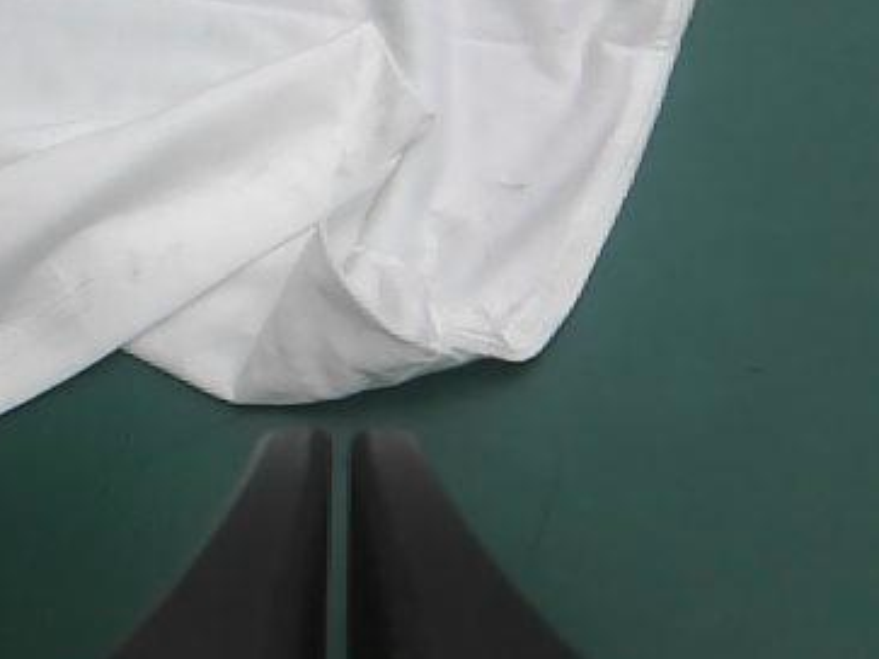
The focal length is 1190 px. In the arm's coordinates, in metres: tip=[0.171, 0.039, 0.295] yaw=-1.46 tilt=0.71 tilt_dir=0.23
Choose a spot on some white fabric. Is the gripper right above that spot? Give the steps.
White fabric: at (23, 27)
Going straight down, the gripper lands at: (404, 587)
Offset right in the picture ~ -0.121 m
Offset up in the picture ~ 0.168 m
Picture right, in the arm's axes = (cos(yaw), sin(yaw)) = (cos(-1.46), sin(-1.46)) = (0.111, -0.994)
Picture up, in the arm's axes = (-sin(yaw), cos(yaw)) = (0.994, 0.111)
Move = offset right * picture right + offset up * picture up = -0.121 * (0.111, -0.994) + 0.168 * (0.994, 0.111) = (0.154, 0.139) m
New position = tip + move = (0.171, 0.039) + (0.154, 0.139) = (0.325, 0.178) m
Distance to move = sqrt(0.154**2 + 0.139**2) = 0.207 m
Lined up (within 0.02 m)? 0.207 >= 0.02, so no
